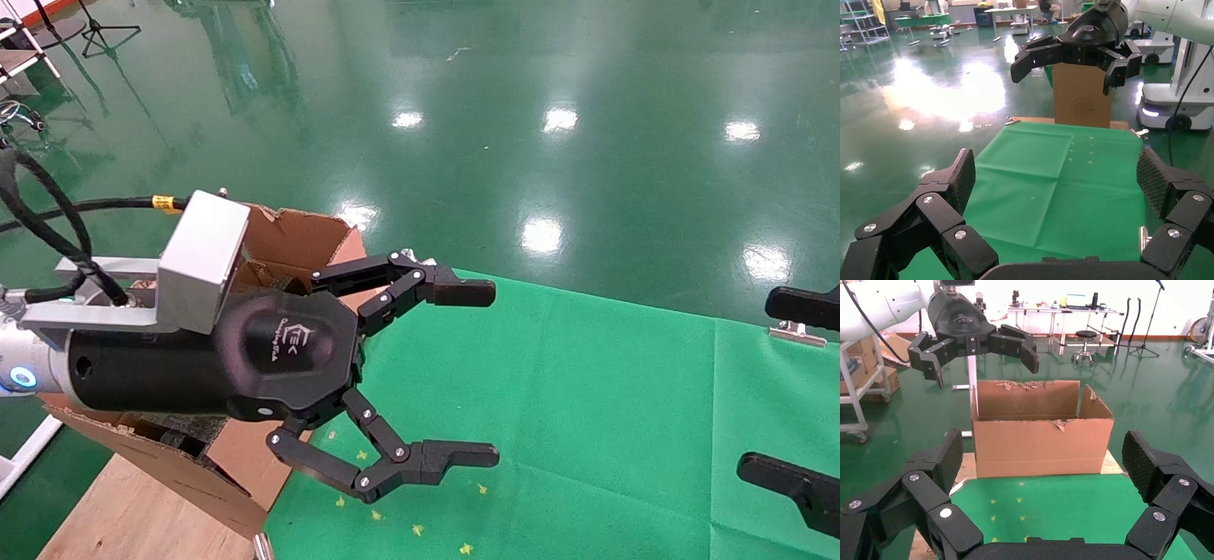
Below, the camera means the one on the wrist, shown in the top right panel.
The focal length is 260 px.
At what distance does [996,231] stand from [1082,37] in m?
0.542

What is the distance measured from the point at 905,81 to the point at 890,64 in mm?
970

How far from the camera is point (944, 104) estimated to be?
289.5 cm

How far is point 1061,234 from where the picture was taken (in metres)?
0.662

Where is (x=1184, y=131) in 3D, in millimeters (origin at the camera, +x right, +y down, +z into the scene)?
(1354, -73, 2112)

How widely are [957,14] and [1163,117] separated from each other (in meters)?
4.964

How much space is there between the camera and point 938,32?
5330mm

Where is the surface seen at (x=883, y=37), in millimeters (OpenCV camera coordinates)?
(-3044, -2167, 5540)

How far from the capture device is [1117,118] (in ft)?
7.879

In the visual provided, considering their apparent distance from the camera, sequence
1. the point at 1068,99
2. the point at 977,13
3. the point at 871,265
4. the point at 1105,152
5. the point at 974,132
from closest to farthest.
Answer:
the point at 871,265, the point at 1105,152, the point at 1068,99, the point at 974,132, the point at 977,13

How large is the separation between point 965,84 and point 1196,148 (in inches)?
105.45

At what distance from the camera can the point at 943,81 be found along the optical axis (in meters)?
3.453

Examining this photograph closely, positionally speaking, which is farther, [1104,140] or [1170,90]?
[1170,90]

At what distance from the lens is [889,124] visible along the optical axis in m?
2.573

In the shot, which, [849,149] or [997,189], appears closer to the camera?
[997,189]

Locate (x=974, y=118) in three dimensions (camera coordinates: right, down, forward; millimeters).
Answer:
(-528, -222, 2615)

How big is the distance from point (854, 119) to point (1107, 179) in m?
2.791

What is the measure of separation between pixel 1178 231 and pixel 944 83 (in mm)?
3590

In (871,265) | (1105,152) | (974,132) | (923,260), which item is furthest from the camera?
(974,132)

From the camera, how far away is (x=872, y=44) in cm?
538.9

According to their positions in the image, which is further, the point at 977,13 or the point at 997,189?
the point at 977,13

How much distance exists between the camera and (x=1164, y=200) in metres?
0.118

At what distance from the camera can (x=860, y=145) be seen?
7.425 feet
